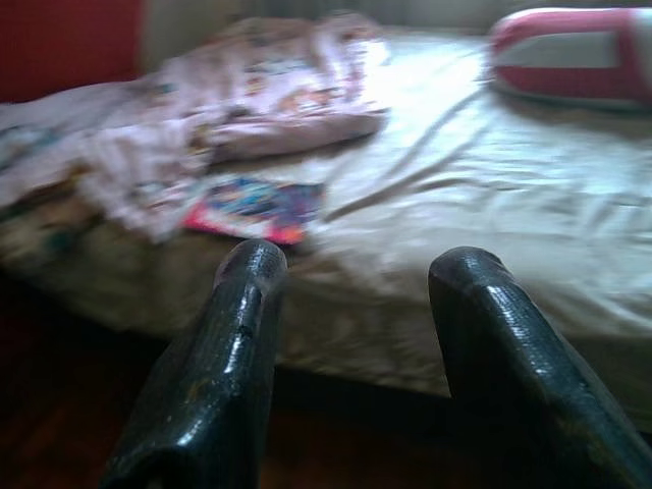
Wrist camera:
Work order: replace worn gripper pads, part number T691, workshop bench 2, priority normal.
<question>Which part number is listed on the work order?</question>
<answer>T691</answer>
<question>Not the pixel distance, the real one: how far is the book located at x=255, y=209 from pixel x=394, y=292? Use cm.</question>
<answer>26.8cm.</answer>
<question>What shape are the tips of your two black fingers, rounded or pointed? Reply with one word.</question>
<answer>Rounded</answer>
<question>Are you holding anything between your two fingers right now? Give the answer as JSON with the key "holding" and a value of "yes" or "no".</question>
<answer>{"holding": "no"}</answer>
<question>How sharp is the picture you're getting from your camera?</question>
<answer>It is rather blurry, especially in the background.</answer>
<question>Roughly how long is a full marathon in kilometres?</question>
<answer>About 42 kilometres</answer>
